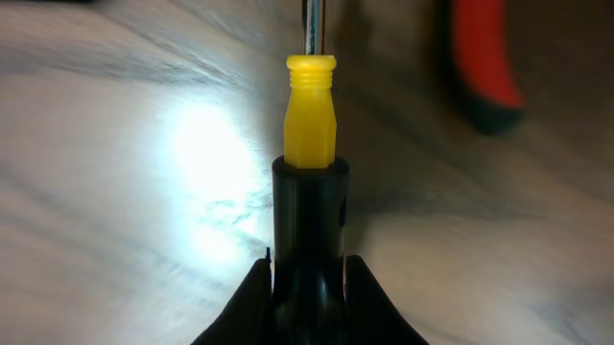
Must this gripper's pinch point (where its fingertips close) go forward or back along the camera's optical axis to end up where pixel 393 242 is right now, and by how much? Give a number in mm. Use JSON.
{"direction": "forward", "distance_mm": 24}

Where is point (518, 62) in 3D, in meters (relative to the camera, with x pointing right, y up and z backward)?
(0.064, 0.032, -0.092)

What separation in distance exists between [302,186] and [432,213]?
65 millimetres

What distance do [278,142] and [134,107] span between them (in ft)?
0.157

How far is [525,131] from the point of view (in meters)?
0.100

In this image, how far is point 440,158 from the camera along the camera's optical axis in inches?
4.13

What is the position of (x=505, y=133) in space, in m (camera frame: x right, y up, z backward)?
(0.066, 0.012, -0.101)

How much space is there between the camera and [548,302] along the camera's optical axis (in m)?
0.129

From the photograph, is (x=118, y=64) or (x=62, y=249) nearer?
(x=118, y=64)

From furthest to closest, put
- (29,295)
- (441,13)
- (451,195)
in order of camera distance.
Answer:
(29,295) > (451,195) > (441,13)

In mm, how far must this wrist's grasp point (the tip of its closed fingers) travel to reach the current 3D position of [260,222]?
31

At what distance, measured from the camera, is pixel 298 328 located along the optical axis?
7.7cm

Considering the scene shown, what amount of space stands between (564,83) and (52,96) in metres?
0.161

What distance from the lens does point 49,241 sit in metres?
0.123

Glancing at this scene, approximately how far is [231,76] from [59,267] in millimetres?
111

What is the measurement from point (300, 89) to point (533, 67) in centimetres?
7.3

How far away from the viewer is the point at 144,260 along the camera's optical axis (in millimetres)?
126

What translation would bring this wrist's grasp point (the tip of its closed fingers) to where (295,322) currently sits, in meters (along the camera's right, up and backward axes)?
(-0.002, -0.003, 0.018)

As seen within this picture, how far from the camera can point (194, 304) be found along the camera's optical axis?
135 mm

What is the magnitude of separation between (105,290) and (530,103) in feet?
0.580

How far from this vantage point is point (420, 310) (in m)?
0.133

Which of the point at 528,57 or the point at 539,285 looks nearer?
the point at 528,57

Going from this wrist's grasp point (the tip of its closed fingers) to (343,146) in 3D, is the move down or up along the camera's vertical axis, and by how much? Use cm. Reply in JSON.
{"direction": "up", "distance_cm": 4.3}

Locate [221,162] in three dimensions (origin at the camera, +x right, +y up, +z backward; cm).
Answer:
(-2.9, 0.3, -10.8)

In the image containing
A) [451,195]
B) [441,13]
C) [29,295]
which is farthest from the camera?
[29,295]

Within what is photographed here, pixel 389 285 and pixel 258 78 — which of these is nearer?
pixel 258 78

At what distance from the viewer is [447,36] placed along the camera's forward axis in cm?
9.0
